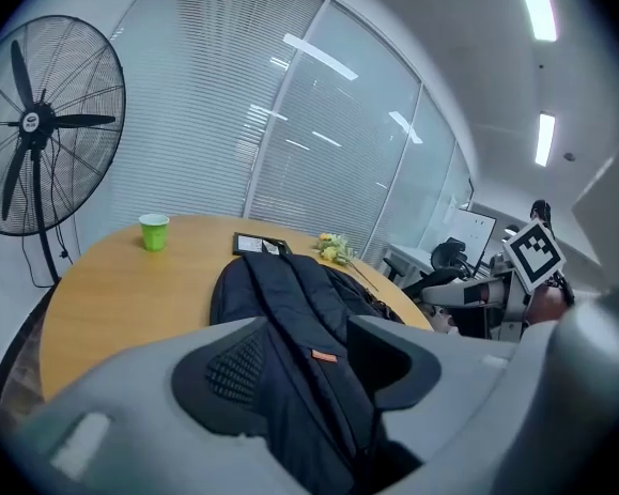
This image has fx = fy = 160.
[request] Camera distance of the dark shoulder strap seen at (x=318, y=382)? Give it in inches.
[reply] It's 6.6 inches away.
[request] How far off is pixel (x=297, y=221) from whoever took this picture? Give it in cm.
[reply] Approximately 102.0 centimeters.
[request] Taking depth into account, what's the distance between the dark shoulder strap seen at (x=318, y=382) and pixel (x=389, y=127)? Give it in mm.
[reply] They're about 1498 millimeters apart.
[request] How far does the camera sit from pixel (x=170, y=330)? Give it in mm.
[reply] It's roughly 173 millimeters from the lens.
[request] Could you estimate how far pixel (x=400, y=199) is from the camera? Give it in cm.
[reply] Depth: 137.6 centimeters.
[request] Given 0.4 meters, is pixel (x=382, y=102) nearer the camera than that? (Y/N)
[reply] N
